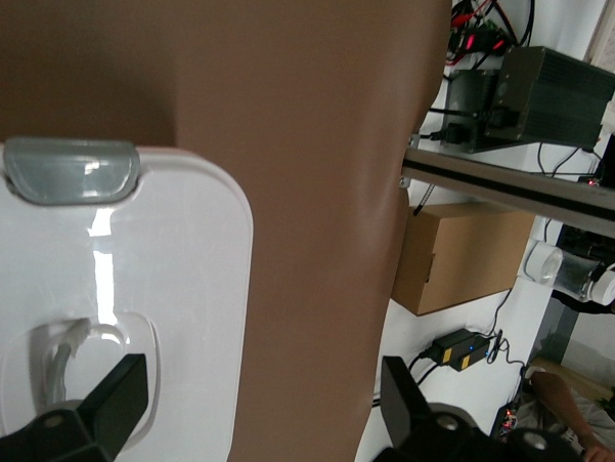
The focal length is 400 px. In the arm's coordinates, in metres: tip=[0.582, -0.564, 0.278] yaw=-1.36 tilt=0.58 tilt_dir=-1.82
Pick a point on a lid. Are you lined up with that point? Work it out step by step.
Lid: pixel (73, 287)
Going straight down, the gripper lands at: (177, 268)
Gap right in the picture: about -0.065 m
Gap up in the picture: about 0.004 m
Picture right, in the arm's axes = (cos(yaw), sin(yaw)) = (cos(-1.36), sin(-1.36)) = (0.209, -0.978)
Picture up, in the arm's axes = (-sin(yaw), cos(yaw)) = (0.978, 0.209)
Move = gap right * picture right + gap up * picture up = -0.065 * (0.209, -0.978) + 0.004 * (0.978, 0.209) = (-0.010, 0.064) m
New position = tip + move = (0.582, -0.564) + (-0.010, 0.064) = (0.572, -0.500) m
Length of the move = sqrt((-0.010)^2 + 0.064^2) = 0.065 m
Lined up (within 0.02 m)? 0.065 >= 0.02, so no
